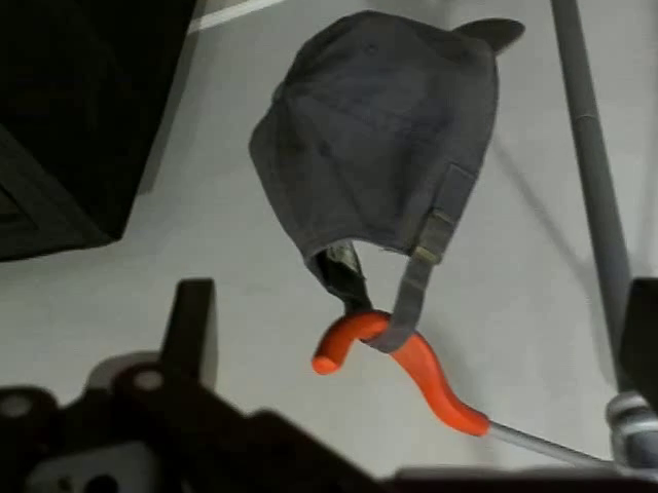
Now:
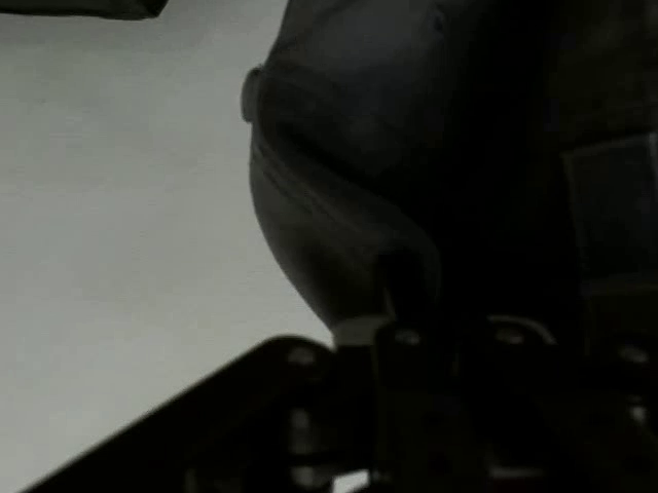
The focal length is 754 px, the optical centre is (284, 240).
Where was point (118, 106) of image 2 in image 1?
[107, 309]
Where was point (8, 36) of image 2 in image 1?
[10, 271]
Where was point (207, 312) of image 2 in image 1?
hidden
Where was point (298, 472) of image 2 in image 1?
on the gripper
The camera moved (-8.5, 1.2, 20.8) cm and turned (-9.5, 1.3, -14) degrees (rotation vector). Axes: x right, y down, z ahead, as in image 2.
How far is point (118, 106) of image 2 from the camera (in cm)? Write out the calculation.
Match in image 1: (107, 309)
Lens distortion: small
Corrected for the turn = (107, 309) rotated by (9.5, -1.3, 14) degrees = (92, 138)
Parallax in y = 138 − 106 = 32 px
Pixels from centre = 138 − 240 = -102 px
Depth = (focal length × move down − pixels from centre × move ahead) ÷ parallax = (754 × 1.2 − (-102) × 20.8) ÷ 32 = (904.8 − (-2121.6)) ÷ 32 = 3026.4 ÷ 32 = 94.6 cm
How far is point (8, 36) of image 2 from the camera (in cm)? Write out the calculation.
Match in image 1: (10, 271)
Lens distortion: small
Corrected for the turn = (10, 271) rotated by (9.5, -1.3, 14) degrees = (3, 75)
Parallax in y = 75 − 36 = 39 px
Pixels from centre = 75 − 240 = -165 px
Depth = (focal length × move down − pixels from centre × move ahead) ÷ parallax = (754 × 1.2 − (-165) × 20.8) ÷ 39 = (904.8 − (-3432)) ÷ 39 = 4336.8 ÷ 39 = 111.2 cm
